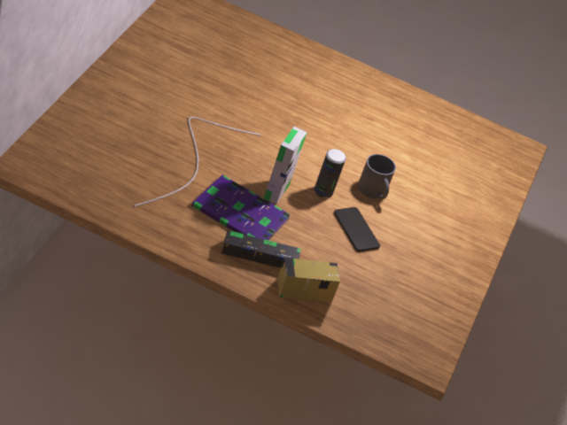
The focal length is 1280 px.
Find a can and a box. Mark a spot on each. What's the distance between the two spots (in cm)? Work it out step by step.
Can: at (330, 173), depth ~ 329.0 cm
Box: at (258, 249), depth ~ 310.6 cm
Gap across the image ~ 26.2 cm
Depth gap = 329.0 - 310.6 = 18.4 cm
Straight-line distance = sqrt(gap across the image**2 + depth gap**2) = sqrt(26.2**2 + 18.4**2) = 32.0 cm
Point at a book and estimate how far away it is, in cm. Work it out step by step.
Pixel: (240, 209)
Edge pixels: (205, 189), (276, 231)
Span in the image = sqrt((276 - 205)**2 + (231 - 189)**2) = 82 px
Actual span ~ 21.4 cm
Distance = focal length * actual span / span in the image = 1280 * 21.4 / 82 = 334.0 cm
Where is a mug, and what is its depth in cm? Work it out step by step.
Pixel: (376, 176)
Edge pixels: (370, 196), (383, 155)
Span in the image = sqrt((383 - 370)**2 + (196 - 155)**2) = 43 px
Actual span ~ 11.7 cm
Distance = focal length * actual span / span in the image = 1280 * 11.7 / 43 = 348.3 cm
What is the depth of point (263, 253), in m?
3.10
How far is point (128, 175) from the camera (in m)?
3.24
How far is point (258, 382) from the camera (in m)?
3.66
